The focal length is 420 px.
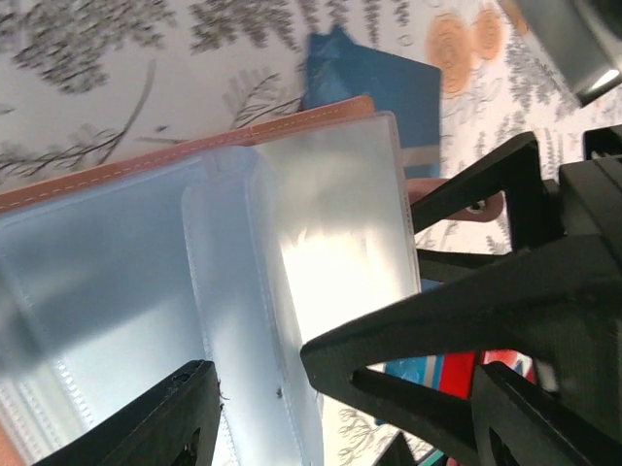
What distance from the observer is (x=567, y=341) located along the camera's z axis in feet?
0.23

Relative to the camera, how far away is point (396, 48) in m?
0.18

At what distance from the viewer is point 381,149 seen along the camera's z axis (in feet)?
0.50

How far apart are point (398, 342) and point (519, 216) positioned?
0.288 ft

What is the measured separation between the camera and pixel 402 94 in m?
0.19

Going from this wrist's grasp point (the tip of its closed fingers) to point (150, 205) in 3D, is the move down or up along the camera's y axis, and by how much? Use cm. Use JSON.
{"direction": "up", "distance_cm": 4.2}

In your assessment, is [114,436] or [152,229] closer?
[114,436]

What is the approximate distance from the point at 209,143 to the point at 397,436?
0.18 m

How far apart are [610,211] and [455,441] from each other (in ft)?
0.21

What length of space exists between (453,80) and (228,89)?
130mm

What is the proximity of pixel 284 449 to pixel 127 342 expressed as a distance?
5.2 cm

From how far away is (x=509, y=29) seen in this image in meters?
0.24

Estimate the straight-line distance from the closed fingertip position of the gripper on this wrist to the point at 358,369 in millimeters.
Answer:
13

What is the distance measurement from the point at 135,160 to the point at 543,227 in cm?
14.1

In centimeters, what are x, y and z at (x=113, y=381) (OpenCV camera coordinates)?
(-5.4, 4.1, 11.9)

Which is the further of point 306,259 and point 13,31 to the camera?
point 306,259

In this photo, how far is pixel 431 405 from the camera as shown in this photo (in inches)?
4.19

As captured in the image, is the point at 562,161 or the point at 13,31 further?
the point at 562,161

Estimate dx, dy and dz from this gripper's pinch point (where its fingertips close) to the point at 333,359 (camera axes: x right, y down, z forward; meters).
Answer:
(-0.002, -0.001, 0.015)

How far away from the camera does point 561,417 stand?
62 millimetres

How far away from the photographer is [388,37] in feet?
0.59

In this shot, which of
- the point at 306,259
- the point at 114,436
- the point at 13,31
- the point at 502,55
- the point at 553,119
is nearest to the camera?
the point at 114,436

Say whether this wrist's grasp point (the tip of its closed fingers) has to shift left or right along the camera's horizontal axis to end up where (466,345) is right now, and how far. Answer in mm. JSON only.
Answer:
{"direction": "right", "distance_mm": 23}

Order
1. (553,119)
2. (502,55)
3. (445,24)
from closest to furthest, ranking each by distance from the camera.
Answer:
1. (445,24)
2. (502,55)
3. (553,119)

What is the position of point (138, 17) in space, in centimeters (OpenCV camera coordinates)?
(-4.7, -5.9, 11.8)

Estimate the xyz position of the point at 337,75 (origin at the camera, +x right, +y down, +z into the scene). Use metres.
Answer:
(0.011, -0.062, 0.165)

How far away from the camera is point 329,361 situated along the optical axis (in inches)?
4.37
